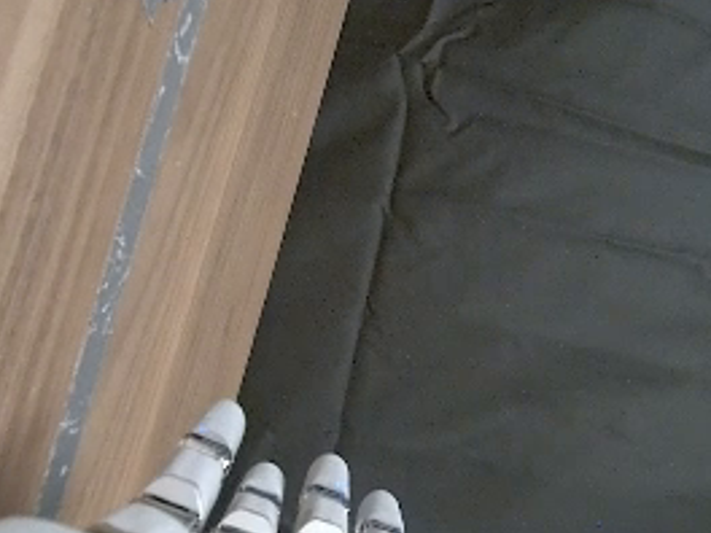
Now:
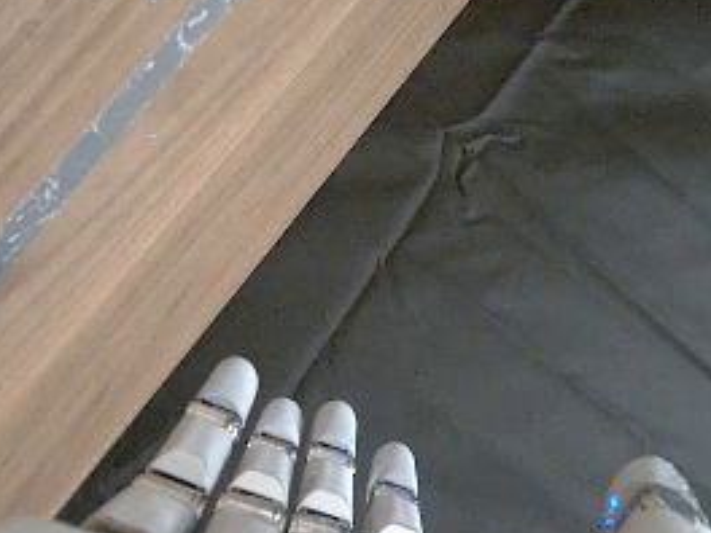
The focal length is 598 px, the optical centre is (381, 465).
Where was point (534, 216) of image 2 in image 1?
[513, 97]
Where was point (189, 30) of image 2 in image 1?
[182, 40]
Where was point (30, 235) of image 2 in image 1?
[116, 301]
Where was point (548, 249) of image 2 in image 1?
[538, 122]
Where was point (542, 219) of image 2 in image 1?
[522, 96]
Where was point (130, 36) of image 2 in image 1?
[142, 65]
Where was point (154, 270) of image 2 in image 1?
[207, 299]
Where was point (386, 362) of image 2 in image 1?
[424, 302]
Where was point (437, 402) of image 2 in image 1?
[487, 318]
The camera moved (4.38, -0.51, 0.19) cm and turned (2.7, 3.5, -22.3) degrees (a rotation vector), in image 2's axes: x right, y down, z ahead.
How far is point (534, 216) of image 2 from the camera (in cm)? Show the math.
Same point in image 1: (513, 97)
Lens distortion: small, but non-square pixels can throw off triangulation
Estimated depth ≈ 54.0 cm
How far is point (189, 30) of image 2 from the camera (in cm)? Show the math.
Same point in image 1: (182, 40)
Lens distortion: small, but non-square pixels can throw off triangulation
Estimated depth ≈ 22.7 cm
